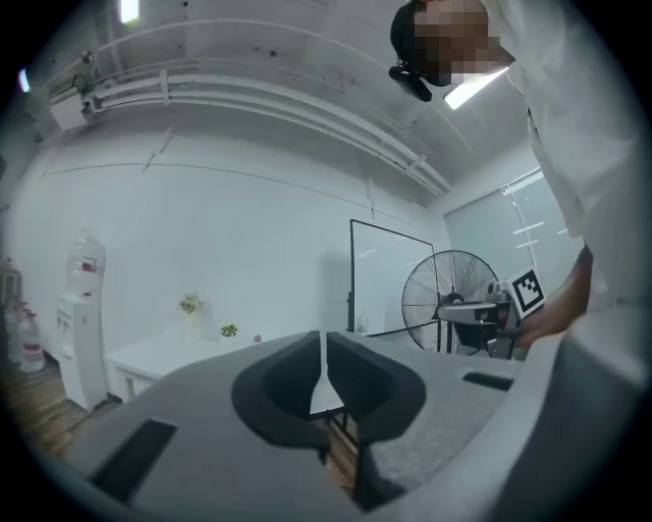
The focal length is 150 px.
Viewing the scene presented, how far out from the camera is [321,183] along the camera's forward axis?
162.6 cm

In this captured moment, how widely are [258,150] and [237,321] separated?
169.3 centimetres

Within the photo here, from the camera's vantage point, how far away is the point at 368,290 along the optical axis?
1.123 meters

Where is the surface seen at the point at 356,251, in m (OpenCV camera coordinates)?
(0.244, -0.039, 1.168)

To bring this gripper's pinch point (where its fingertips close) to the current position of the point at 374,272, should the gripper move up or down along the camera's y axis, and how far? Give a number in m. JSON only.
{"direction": "down", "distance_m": 0.080}

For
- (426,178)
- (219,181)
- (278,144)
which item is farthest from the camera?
(426,178)

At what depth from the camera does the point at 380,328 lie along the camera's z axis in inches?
42.68

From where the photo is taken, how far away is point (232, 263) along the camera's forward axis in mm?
1052

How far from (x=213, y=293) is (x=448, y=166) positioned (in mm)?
3877

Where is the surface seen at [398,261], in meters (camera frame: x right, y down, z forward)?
(0.702, 0.050, 1.358)

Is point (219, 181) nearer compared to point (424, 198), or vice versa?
point (219, 181)

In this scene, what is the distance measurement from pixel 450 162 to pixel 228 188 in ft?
11.596

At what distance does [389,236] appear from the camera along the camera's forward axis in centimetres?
139.0

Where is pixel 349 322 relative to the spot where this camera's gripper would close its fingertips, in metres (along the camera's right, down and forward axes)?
(0.168, 0.410, 0.894)

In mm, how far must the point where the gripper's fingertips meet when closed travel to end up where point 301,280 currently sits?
1168

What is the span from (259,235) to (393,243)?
1.221 m

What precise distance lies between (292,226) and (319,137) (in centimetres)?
156.6

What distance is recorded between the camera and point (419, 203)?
2553 millimetres

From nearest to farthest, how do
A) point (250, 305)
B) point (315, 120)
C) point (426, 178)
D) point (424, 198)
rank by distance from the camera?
point (250, 305)
point (315, 120)
point (426, 178)
point (424, 198)

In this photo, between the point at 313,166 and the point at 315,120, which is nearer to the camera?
the point at 315,120

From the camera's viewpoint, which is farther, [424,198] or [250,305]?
[424,198]

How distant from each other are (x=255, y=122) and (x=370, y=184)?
5.769 ft

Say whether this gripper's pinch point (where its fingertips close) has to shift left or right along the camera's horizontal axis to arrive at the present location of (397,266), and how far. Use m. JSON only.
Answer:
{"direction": "right", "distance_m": 0.672}

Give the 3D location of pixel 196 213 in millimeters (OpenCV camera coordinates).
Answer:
(-1046, -348, 1003)

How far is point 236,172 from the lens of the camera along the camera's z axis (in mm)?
1235

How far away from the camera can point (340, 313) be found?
4.329 feet

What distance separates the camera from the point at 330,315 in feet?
4.187
